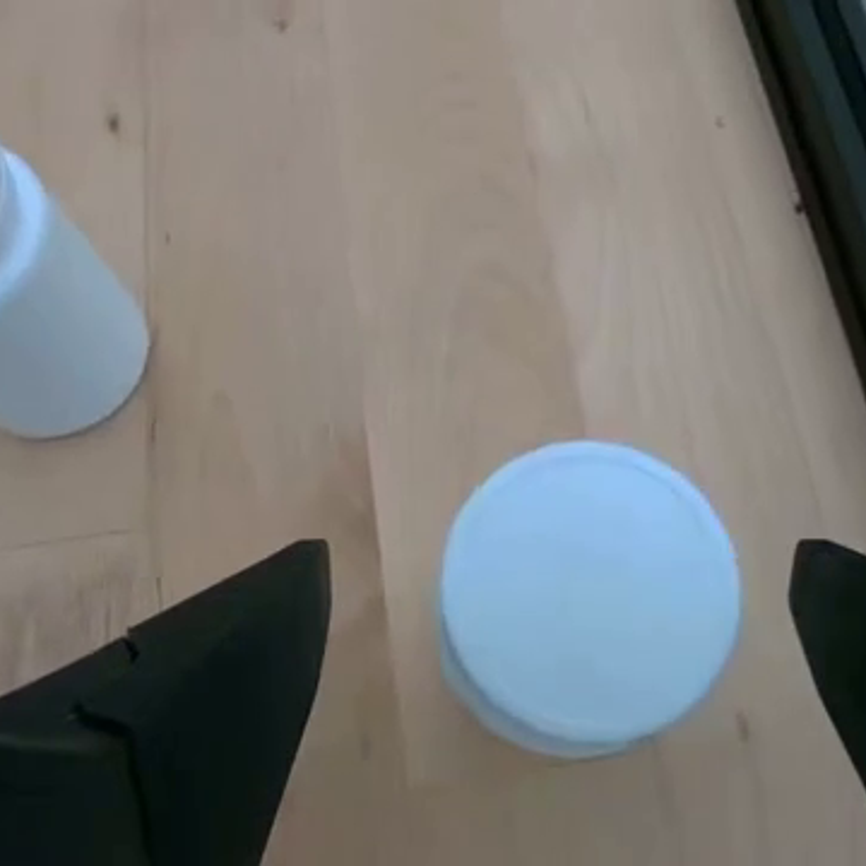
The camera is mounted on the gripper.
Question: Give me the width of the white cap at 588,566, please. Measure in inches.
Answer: That'd be about 1.6 inches.

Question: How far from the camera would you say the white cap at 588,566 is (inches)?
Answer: Somewhere near 4.1 inches.

